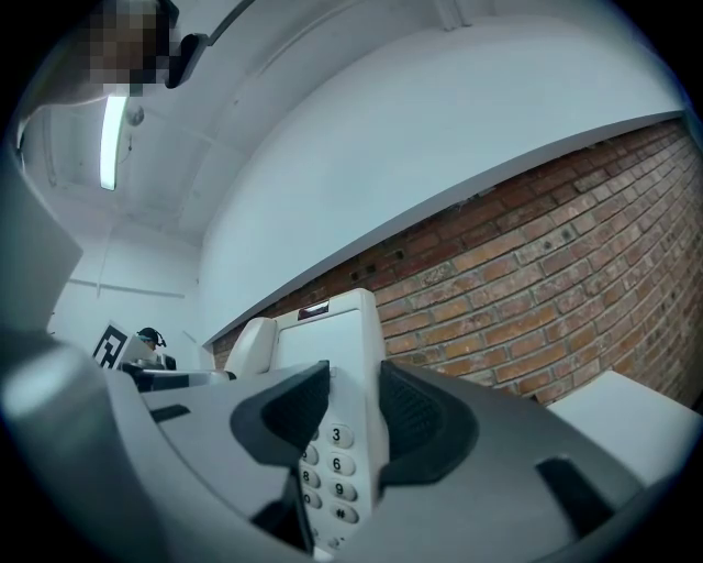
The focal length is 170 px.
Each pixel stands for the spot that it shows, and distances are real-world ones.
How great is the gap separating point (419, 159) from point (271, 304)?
3.383 ft

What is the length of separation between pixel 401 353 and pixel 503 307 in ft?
1.142

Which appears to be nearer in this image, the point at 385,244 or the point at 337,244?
the point at 337,244

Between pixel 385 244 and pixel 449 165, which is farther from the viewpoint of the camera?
pixel 385 244

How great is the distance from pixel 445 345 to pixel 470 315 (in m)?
0.120

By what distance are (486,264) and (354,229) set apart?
0.424 metres

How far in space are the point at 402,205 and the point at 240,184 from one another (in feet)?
5.953

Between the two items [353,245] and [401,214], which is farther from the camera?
[353,245]

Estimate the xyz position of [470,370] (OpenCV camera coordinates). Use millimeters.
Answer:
(350, 264, 400)

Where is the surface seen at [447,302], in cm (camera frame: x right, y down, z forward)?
(29.1, 6.6, 46.9)

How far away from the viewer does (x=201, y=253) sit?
2.092m

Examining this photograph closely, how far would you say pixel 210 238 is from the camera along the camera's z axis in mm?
1819

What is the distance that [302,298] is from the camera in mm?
818

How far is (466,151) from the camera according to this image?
0.350 m

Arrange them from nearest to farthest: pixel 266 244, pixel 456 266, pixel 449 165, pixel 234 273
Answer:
1. pixel 449 165
2. pixel 456 266
3. pixel 266 244
4. pixel 234 273

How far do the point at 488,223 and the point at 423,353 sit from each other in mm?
462

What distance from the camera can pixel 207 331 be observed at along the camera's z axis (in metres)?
1.453

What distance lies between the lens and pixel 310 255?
0.619 metres

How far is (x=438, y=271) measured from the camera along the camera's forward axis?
0.496 meters

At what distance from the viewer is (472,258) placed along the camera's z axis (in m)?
0.443

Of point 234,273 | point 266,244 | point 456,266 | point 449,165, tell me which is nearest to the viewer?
point 449,165

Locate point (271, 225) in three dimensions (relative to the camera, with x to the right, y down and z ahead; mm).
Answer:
(-439, -300, 823)

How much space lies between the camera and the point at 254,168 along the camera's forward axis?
123.1 centimetres
